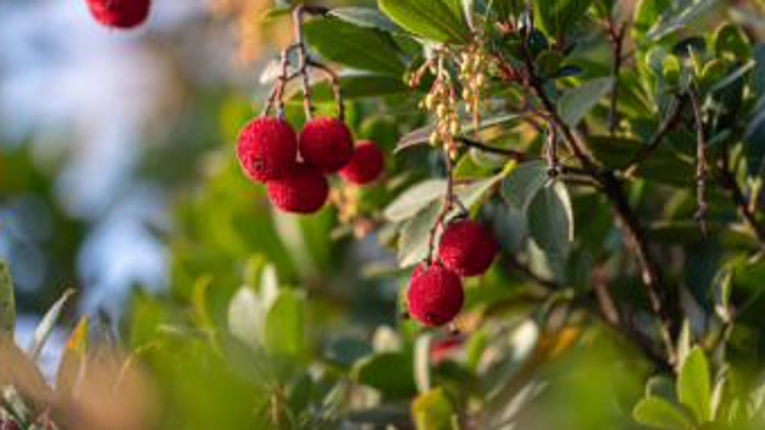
Operator: Could you tell me the width of the branch at 628,230?
Robot: 0.006 m
